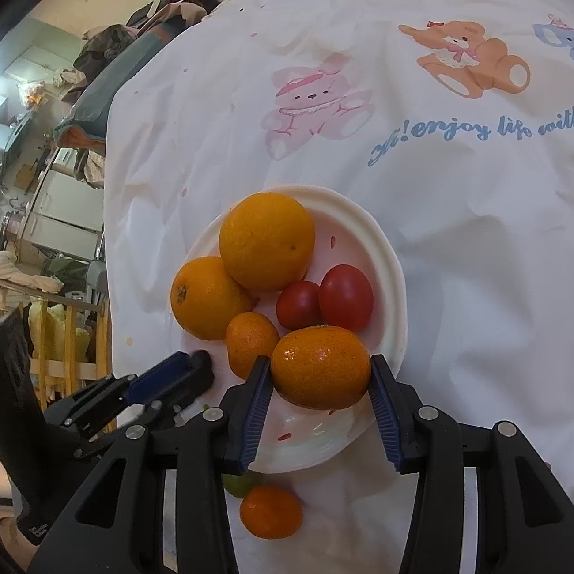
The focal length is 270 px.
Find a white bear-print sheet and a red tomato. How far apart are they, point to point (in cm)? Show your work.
White bear-print sheet: pixel (519, 178), depth ≈ 11.8 cm
Red tomato: pixel (345, 289), depth ≈ 14.4 cm
Offset across the image ≈ 12.5 cm
Depth offset = 14.4 - 11.8 = 2.6 cm
Straight-line distance = √(offset across the image² + depth offset²) = √(12.5² + 2.6²) = 12.8 cm
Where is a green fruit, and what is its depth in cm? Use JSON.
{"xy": [237, 487], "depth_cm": 15.6}
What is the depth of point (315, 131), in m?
0.204
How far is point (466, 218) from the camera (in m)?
0.127
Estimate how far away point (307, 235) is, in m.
0.164
